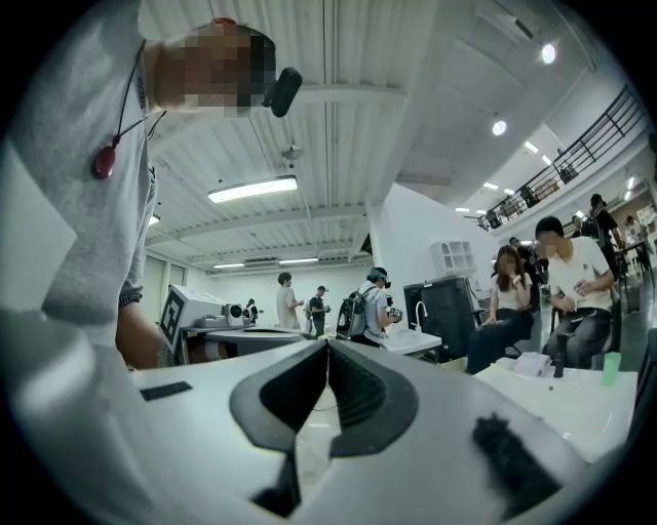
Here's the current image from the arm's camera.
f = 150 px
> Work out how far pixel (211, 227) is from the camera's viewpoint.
2.68 m
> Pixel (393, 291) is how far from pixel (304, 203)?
2.01 m
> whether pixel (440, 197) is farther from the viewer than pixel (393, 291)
yes
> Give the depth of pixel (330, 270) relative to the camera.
4.62 m
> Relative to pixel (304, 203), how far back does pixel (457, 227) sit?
0.58 m
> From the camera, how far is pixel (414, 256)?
2.91 m
